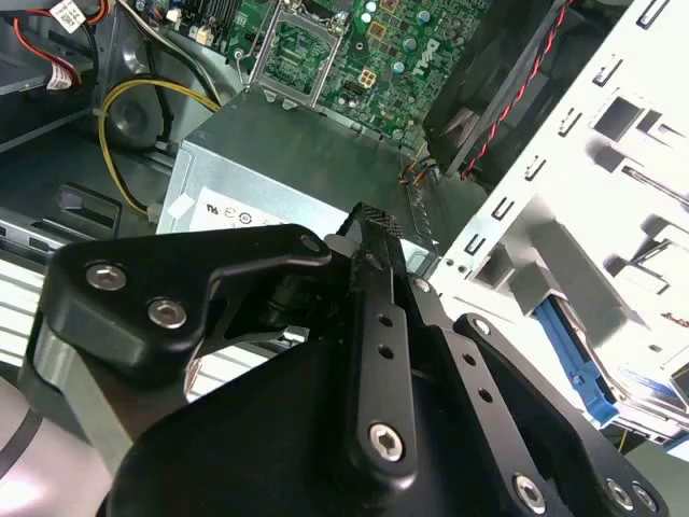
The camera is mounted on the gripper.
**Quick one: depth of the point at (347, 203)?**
Looks like 22.6 centimetres.

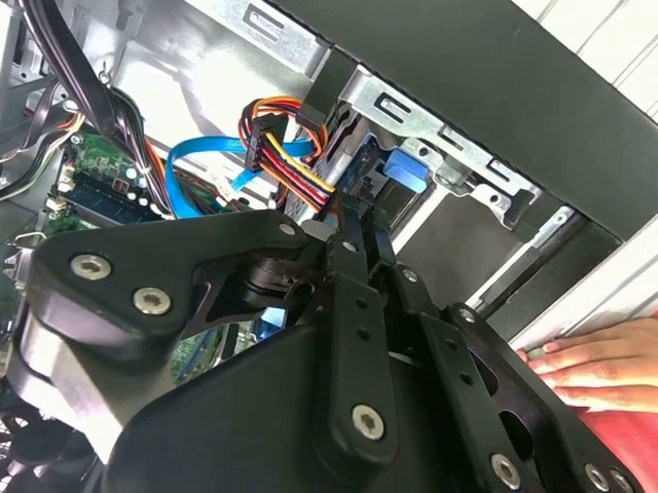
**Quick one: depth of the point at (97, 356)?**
Looks like 6.9 centimetres.

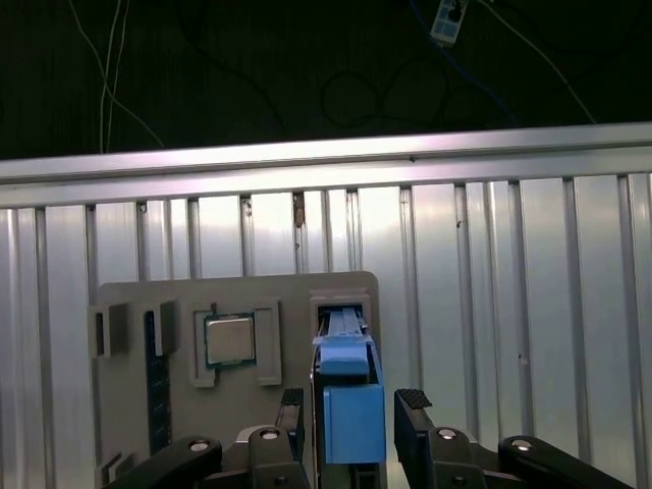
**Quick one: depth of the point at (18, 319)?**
Looks like 30.5 centimetres.

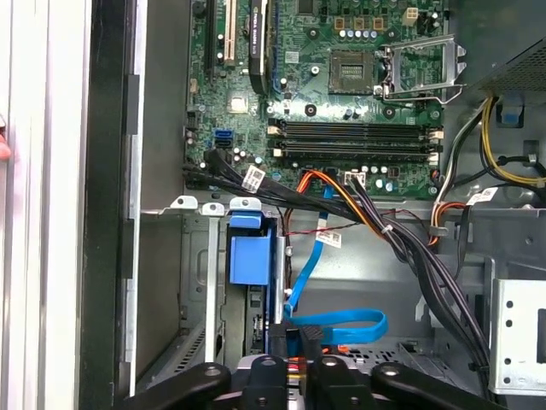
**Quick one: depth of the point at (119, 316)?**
Looks like 17.6 centimetres.

